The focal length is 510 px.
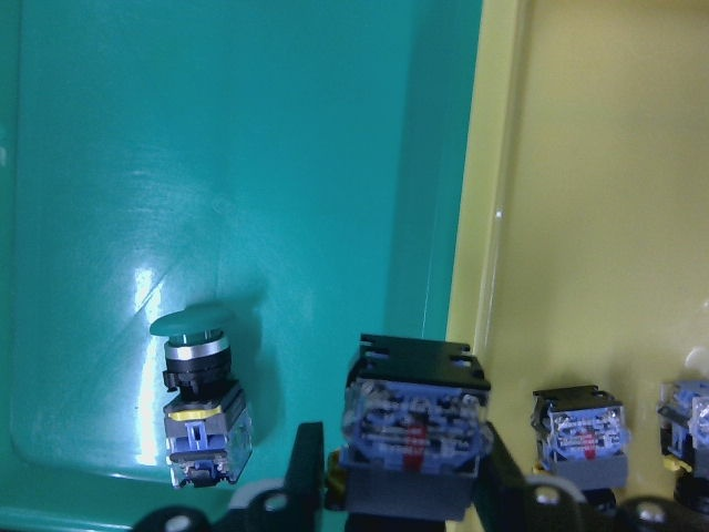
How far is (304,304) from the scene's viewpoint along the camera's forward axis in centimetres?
25.9

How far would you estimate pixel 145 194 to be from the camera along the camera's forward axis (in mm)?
254

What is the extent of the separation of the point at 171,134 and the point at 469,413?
0.652 feet

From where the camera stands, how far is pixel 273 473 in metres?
0.269

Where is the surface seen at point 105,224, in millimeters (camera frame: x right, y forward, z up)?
(-128, 256, 19)

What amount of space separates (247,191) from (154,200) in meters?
0.047

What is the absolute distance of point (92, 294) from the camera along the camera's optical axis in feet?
0.852

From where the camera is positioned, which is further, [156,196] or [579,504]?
[156,196]

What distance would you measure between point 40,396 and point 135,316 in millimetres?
67

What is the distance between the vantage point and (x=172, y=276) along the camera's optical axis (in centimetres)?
25.8

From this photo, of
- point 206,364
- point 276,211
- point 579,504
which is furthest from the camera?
point 276,211

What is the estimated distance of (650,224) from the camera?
248 mm

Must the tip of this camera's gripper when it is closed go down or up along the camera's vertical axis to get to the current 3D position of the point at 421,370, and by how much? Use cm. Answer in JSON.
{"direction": "up", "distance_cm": 3.2}

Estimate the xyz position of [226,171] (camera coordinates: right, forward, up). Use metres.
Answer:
(-0.066, 0.252, 0.045)

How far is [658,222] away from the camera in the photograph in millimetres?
248

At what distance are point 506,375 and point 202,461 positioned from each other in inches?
5.97

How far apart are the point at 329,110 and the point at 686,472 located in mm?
245

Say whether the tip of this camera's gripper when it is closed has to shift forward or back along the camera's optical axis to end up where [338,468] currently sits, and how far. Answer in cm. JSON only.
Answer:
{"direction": "back", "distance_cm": 2.9}

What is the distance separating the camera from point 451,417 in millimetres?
127

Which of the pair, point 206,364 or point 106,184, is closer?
point 206,364

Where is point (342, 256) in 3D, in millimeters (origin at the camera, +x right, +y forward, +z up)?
(-9, 255, 3)

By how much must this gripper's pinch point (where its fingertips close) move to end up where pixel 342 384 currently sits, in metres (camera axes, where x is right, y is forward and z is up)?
(-0.020, 0.103, -0.002)

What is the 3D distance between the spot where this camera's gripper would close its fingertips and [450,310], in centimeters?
8.4

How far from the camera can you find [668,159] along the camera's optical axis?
0.245m

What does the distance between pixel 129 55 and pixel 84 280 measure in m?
0.113

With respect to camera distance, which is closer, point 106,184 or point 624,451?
point 624,451

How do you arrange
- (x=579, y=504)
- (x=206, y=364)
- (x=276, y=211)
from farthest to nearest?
(x=276, y=211), (x=206, y=364), (x=579, y=504)
